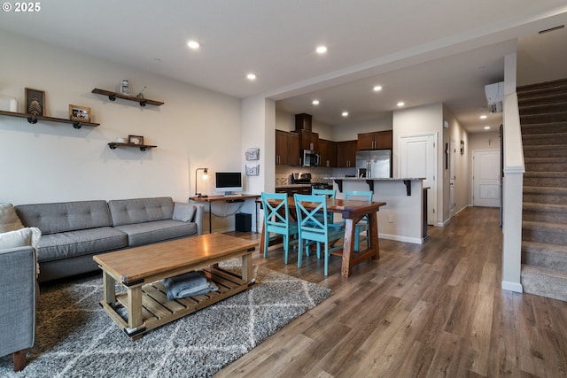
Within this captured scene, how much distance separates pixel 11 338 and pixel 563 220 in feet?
16.3

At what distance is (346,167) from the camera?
26.9ft

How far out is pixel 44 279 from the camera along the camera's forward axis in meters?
2.58

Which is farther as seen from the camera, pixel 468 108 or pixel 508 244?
pixel 468 108

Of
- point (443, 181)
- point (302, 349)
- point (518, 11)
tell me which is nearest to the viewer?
point (302, 349)

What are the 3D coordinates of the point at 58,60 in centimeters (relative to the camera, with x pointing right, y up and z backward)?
(-280, 160, -332)

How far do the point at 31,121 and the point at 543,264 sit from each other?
5754 mm

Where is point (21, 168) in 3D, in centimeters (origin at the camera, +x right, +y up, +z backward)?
(-302, 23, -307)

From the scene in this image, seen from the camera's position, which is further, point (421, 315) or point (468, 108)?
point (468, 108)

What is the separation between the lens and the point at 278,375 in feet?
4.91

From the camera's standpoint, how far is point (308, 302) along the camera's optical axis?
2.32 m

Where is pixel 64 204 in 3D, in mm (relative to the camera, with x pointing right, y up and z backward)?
(-2665, -183, -3242)

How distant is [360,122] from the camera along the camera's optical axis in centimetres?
785

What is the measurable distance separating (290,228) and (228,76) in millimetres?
2649

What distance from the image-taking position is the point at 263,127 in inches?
203

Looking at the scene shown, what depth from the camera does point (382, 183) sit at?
480cm

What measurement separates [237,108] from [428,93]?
12.1ft

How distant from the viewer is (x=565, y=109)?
427 cm

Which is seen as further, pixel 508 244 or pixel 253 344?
pixel 508 244

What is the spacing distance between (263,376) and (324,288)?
1.24m

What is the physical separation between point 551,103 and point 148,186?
6.77 m

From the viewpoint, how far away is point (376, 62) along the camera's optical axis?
3.60 m

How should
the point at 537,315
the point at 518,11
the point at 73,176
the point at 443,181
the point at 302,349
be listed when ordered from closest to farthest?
1. the point at 302,349
2. the point at 537,315
3. the point at 518,11
4. the point at 73,176
5. the point at 443,181
